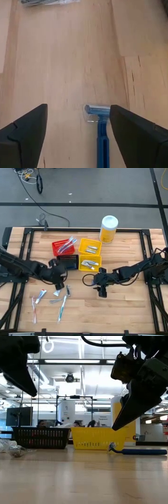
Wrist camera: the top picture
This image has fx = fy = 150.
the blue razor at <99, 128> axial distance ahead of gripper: 3 cm.
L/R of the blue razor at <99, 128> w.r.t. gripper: Right.
